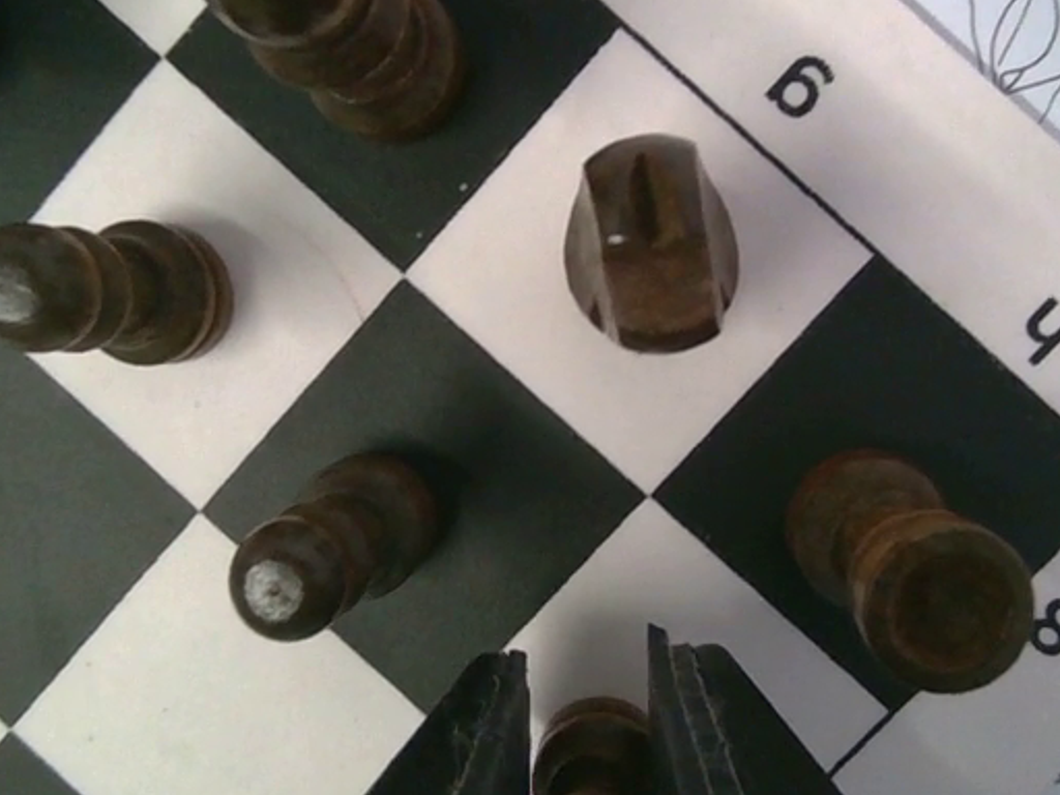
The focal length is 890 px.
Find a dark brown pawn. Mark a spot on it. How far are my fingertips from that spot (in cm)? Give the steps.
Where the fingertips would meet: at (608, 700), depth ≈ 9.5 cm
Dark brown pawn: at (119, 292), depth ≈ 8.3 cm
Forward = object depth − fingertip depth = 8.3 − 9.5 = -1.2 cm
Right of the fingertips ≈ -4.6 cm
Down from the fingertips ≈ -4.3 cm
Distance = √(forward² + right² + down²) = √((-1.2)² + (-4.6)² + (-4.3)²) = 6.4 cm
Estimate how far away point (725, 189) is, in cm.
9.8
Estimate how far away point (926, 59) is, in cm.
9.6
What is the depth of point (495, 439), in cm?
10.2
